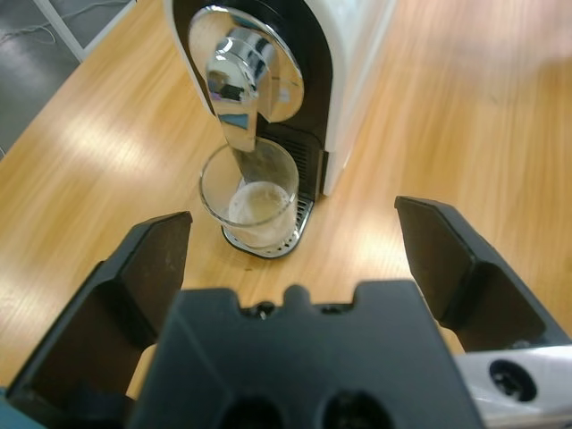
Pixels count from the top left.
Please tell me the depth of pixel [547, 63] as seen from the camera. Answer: About 365 millimetres from the camera.
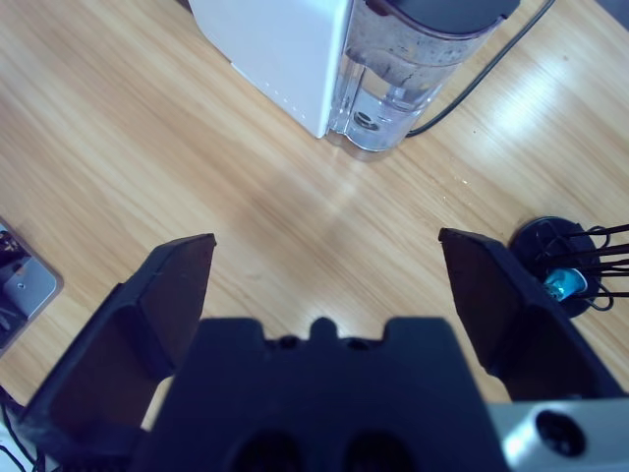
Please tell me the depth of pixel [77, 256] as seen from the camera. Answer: About 275 millimetres from the camera.
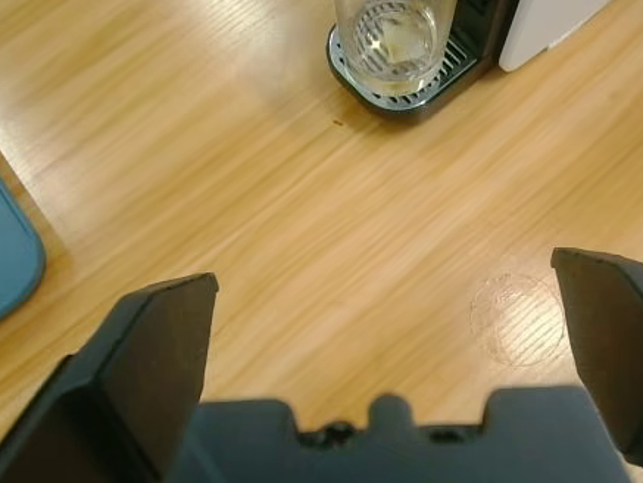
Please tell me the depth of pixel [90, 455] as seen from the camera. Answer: About 76 millimetres from the camera.
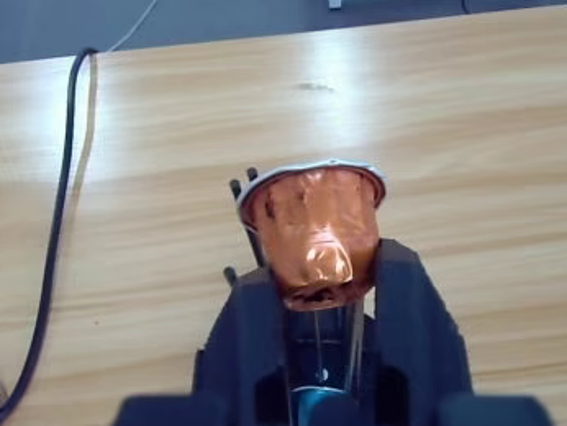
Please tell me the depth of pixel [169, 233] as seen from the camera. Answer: About 405 millimetres from the camera.
